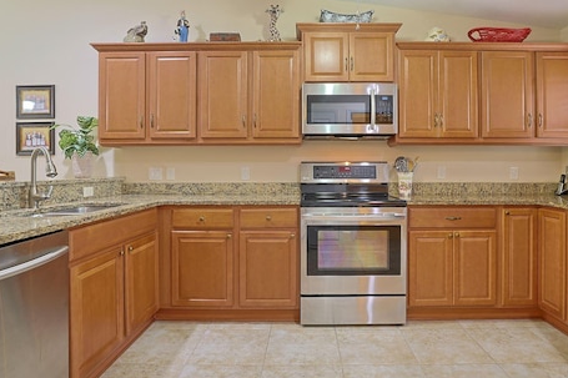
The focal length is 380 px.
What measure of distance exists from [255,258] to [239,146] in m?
1.09

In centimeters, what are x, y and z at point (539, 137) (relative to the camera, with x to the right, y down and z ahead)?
(217, -43, 303)

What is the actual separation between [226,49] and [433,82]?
174cm

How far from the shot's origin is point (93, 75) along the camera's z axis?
146 inches

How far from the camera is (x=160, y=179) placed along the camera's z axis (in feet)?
11.8

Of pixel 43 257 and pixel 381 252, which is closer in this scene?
pixel 43 257

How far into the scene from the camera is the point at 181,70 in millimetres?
3207

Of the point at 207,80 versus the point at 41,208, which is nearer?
the point at 41,208

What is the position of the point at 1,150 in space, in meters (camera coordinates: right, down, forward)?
(-2.67, -0.37, 3.84)

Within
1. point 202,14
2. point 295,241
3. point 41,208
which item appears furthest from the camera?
point 202,14

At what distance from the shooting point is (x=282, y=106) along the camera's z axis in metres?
3.14

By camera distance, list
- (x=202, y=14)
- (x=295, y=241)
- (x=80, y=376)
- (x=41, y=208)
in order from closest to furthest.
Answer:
(x=80, y=376) < (x=41, y=208) < (x=295, y=241) < (x=202, y=14)

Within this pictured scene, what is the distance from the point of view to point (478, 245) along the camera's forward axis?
2826mm

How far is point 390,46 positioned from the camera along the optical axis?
302 cm

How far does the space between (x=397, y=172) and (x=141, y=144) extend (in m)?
2.24

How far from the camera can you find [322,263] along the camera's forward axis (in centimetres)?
287

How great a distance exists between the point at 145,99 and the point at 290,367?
238 cm

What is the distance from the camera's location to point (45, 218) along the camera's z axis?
1955mm

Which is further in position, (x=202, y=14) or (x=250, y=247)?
(x=202, y=14)

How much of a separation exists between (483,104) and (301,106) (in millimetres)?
1531

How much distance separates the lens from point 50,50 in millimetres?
3749

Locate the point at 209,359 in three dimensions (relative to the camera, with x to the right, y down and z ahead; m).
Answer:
(-0.45, 1.06, 2.39)

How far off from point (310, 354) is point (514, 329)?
61.4 inches
